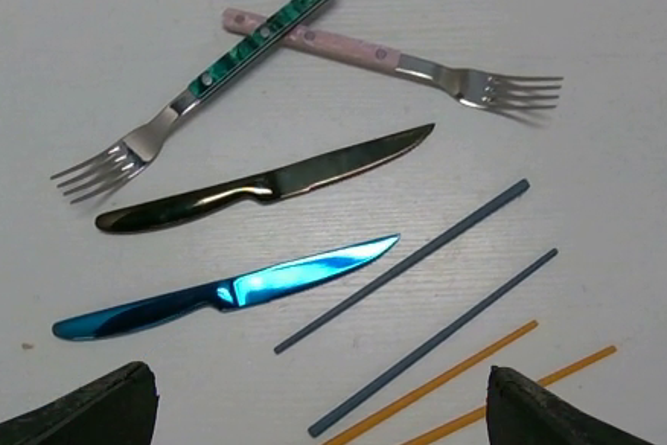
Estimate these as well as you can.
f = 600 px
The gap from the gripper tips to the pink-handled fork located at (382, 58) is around 11.3 inches.
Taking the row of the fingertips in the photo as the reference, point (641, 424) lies below it.
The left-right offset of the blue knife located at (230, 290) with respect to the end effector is 2.5 inches to the left.
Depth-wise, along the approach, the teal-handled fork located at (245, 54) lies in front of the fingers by 10.7 inches.
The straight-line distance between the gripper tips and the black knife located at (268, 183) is 9.6 inches.
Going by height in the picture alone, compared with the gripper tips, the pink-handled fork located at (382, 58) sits higher.
